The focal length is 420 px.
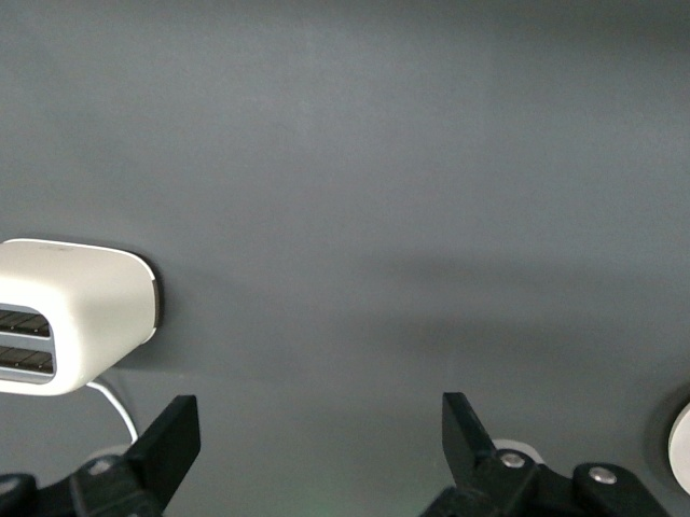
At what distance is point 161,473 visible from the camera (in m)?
0.122

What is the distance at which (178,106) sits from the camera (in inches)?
19.87

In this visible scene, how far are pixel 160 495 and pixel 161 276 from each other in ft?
1.587

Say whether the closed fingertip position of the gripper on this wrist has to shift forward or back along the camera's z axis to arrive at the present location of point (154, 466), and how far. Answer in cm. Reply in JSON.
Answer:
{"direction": "back", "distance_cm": 4.6}

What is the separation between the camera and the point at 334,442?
0.606m

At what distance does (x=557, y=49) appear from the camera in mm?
455

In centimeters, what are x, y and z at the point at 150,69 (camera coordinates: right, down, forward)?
(-23.7, -23.3, 49.7)

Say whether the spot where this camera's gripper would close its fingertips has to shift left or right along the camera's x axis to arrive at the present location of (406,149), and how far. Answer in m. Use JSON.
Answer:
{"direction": "right", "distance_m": 0.080}

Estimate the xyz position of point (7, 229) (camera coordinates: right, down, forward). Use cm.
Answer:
(-46.5, -4.5, 56.4)

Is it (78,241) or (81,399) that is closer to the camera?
(78,241)

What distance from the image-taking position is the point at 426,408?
58.0 cm

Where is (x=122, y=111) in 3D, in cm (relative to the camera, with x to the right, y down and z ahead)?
(-27.9, -18.8, 51.2)

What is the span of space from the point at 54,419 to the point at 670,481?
2.967 ft

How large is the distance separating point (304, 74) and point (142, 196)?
25.8 centimetres

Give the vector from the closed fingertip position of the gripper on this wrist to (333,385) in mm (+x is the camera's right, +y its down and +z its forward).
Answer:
(-10, 108, 418)

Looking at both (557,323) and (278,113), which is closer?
(278,113)

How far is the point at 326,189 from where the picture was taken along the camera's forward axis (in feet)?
1.689

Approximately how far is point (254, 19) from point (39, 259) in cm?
37.1

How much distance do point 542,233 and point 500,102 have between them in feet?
0.534

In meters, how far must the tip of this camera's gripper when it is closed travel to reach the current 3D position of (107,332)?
0.388

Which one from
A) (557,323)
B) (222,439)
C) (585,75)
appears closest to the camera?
(585,75)

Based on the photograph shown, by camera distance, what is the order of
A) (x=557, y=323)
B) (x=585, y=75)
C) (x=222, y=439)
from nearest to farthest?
1. (x=585, y=75)
2. (x=557, y=323)
3. (x=222, y=439)

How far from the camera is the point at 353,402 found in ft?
1.926

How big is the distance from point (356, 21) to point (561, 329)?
1.475 feet

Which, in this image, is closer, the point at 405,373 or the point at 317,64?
the point at 317,64

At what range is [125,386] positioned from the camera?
612 mm

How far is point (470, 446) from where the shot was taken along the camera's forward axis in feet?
0.379
